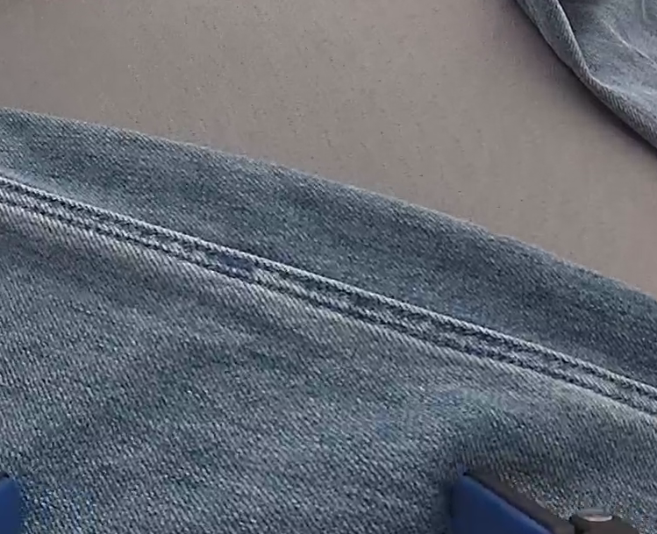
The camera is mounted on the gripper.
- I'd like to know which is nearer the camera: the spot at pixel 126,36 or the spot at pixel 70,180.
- The spot at pixel 70,180.
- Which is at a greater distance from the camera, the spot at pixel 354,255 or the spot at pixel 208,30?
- The spot at pixel 208,30.
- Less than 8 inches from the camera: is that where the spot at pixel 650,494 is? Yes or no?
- Yes.
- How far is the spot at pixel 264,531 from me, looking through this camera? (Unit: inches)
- Approx. 5.3 inches.
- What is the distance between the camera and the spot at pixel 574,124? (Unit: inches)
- Approx. 9.5 inches.
